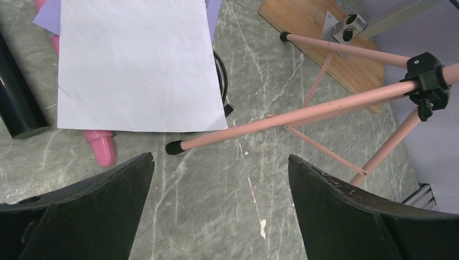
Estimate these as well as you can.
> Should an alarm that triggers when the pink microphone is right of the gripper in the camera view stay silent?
yes
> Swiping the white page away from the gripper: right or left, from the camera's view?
left
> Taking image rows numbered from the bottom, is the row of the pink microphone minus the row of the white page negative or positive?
negative
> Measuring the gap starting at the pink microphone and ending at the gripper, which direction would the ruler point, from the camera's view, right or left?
right
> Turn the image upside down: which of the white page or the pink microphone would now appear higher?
the pink microphone
